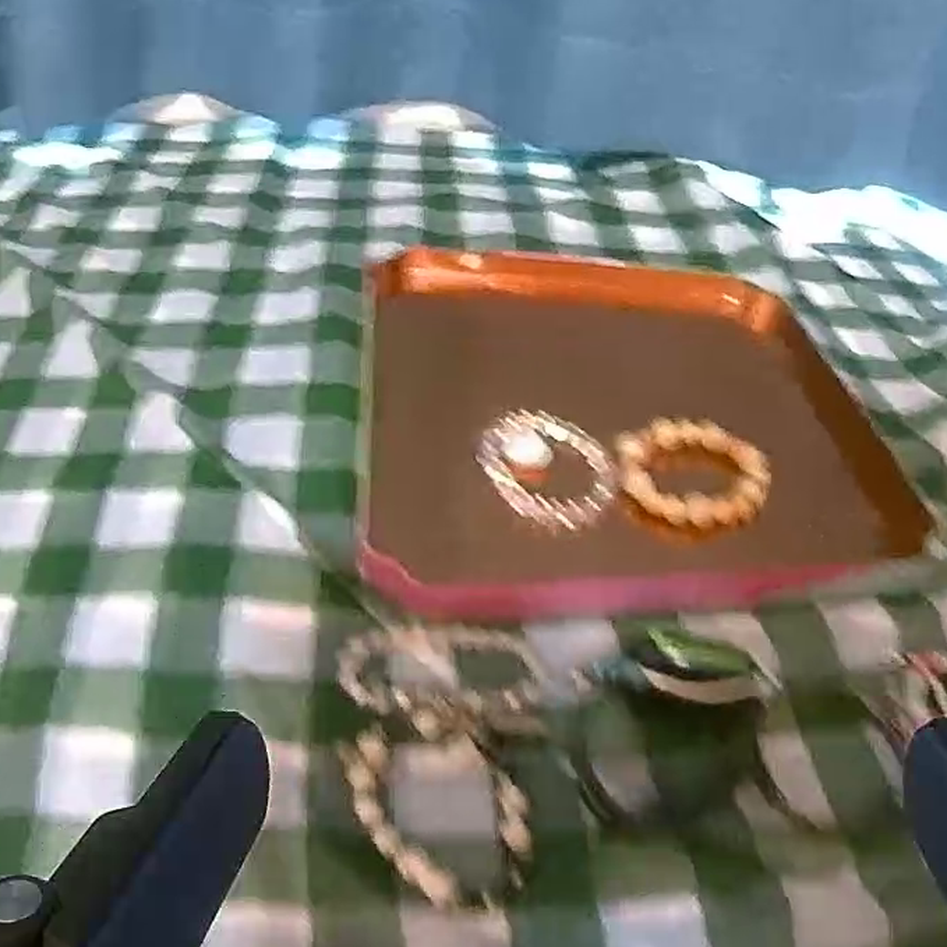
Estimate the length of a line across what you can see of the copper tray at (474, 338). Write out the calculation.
Actual span ~ 25.4 cm
Edges: (364, 430), (888, 450)
Apparent span = sqrt((888 - 364)**2 + (450 - 430)**2) = 524 px
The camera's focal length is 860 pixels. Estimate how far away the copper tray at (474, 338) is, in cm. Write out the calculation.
Distance = focal length * actual span / apparent span = 860 * 25.4 / 524 = 41.7 cm
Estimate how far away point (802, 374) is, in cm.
48.0
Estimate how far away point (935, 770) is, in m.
0.100
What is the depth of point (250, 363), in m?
0.392
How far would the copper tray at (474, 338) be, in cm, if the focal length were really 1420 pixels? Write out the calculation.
Distance = focal length * actual span / apparent span = 1420 * 25.4 / 524 = 68.8 cm
